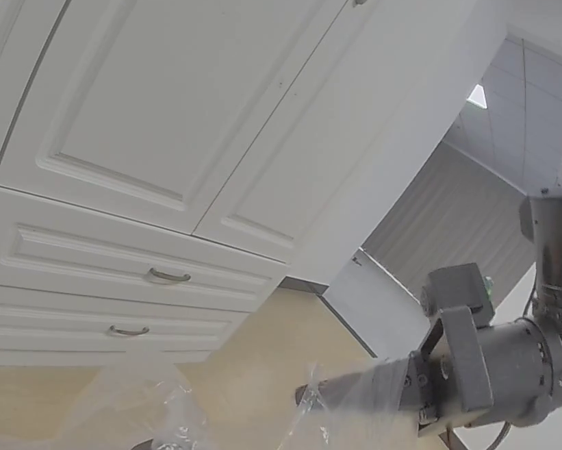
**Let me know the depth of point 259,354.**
Approximately 140.3 centimetres

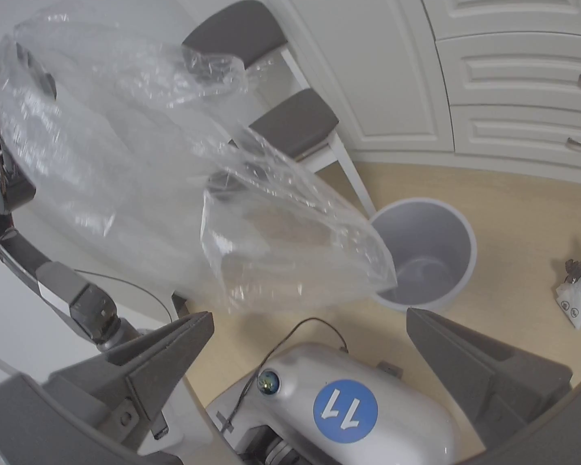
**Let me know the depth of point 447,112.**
Approximately 44.3 centimetres

